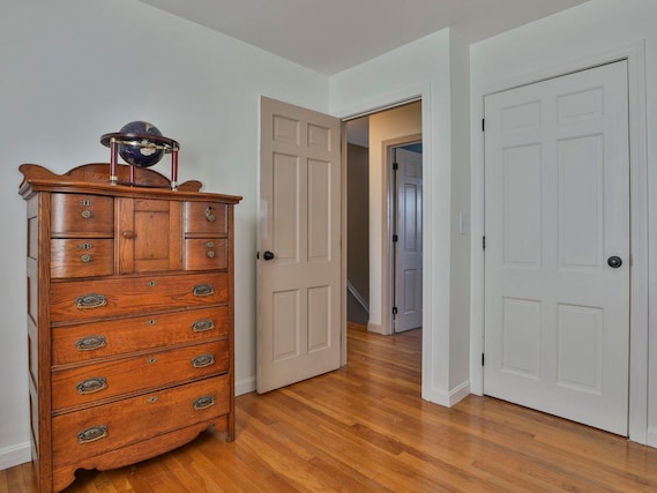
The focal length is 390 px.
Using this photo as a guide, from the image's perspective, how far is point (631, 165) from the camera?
2.16m

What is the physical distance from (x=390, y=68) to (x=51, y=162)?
7.36ft

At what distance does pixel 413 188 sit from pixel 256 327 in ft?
9.15

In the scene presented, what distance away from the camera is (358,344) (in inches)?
158

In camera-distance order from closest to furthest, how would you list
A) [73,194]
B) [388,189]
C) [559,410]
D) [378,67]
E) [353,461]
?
[73,194] → [353,461] → [559,410] → [378,67] → [388,189]

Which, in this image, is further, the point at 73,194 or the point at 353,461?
the point at 353,461

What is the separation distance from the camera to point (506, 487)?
68.2 inches

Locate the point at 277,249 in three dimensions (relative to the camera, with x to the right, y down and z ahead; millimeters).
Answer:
(-363, 24, 2773)

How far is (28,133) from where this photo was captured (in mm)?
1856

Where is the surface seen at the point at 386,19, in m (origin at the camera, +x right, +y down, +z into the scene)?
(0.35, -1.40, 2.43)

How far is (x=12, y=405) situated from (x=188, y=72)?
2.05m

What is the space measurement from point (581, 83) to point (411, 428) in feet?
7.28

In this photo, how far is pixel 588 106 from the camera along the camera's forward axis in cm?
230

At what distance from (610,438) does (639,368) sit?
41 cm

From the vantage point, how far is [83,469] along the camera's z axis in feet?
5.71

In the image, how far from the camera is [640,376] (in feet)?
7.00

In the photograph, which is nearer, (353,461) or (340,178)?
(353,461)

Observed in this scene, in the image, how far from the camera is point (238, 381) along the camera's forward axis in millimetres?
2694

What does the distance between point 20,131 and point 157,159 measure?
64 cm

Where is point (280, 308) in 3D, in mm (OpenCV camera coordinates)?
(-350, 446, 2797)

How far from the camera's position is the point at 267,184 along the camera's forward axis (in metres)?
2.69

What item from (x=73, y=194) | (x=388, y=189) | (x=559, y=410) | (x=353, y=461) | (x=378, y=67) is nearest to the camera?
(x=73, y=194)

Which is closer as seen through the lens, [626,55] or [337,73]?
[626,55]
